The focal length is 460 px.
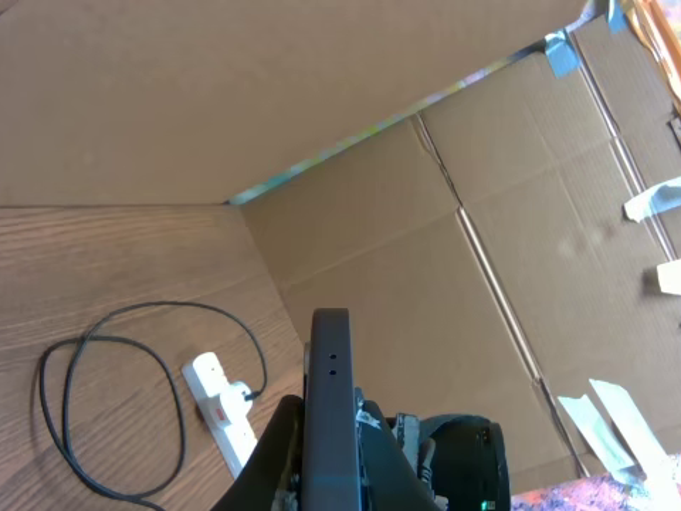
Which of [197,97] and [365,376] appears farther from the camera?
[365,376]

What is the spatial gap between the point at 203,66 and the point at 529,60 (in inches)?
26.91

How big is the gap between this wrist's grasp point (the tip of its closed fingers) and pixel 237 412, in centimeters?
60.5

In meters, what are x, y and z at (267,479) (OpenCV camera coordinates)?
(-0.010, 0.030, 0.062)

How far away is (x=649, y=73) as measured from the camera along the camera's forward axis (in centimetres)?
82.7

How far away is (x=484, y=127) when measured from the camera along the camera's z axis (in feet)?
2.977

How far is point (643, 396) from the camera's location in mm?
886

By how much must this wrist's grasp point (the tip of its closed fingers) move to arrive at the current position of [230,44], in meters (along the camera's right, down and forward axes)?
(-0.100, -0.228, 0.328)

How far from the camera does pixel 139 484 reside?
52.1 cm

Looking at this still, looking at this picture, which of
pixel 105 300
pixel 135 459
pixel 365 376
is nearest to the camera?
pixel 135 459

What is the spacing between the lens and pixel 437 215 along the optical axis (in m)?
0.948

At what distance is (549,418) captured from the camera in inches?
36.60

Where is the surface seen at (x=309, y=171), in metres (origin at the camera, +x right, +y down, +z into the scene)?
(-0.067, -0.185, 1.011)

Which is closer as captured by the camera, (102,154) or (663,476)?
(102,154)

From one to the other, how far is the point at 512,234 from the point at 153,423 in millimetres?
715

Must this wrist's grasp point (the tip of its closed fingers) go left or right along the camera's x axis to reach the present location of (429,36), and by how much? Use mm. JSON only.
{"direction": "right", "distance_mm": 120}

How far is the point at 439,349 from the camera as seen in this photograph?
0.972m

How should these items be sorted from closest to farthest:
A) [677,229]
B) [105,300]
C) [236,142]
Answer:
[105,300], [236,142], [677,229]

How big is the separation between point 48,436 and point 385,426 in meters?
0.501

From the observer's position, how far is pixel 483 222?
92.7cm

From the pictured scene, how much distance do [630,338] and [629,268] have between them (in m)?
0.135

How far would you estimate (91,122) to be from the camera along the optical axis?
17.35 inches

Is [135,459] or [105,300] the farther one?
[105,300]

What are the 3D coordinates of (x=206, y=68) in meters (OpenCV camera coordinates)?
(-0.130, -0.181, 0.444)

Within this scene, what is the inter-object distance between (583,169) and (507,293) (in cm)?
27.5

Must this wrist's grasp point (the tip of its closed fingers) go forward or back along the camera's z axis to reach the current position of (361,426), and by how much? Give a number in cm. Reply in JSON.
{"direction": "back", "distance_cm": 1.7}

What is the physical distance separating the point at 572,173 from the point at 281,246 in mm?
615
